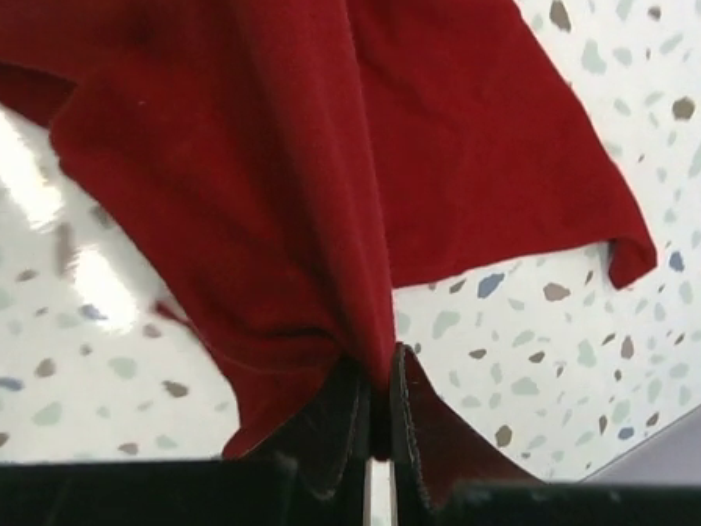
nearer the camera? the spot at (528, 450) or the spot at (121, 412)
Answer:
spot at (121, 412)
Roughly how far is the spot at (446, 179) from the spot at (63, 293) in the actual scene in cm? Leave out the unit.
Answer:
21.0
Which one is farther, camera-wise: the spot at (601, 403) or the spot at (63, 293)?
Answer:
spot at (601, 403)
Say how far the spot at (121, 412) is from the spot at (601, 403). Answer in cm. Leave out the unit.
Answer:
34.1
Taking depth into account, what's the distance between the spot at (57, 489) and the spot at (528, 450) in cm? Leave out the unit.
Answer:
46.2
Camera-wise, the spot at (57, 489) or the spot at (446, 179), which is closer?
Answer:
spot at (57, 489)
